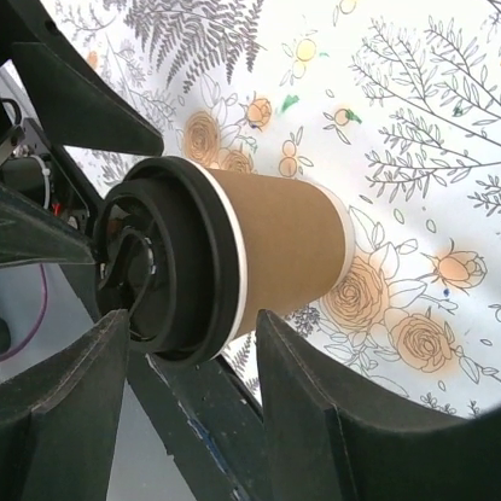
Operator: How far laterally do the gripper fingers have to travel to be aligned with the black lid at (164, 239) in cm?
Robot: 1.0cm to the left.
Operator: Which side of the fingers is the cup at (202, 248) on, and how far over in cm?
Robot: 0.3cm to the right.
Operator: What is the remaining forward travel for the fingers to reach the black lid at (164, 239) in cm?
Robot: 3.4cm.
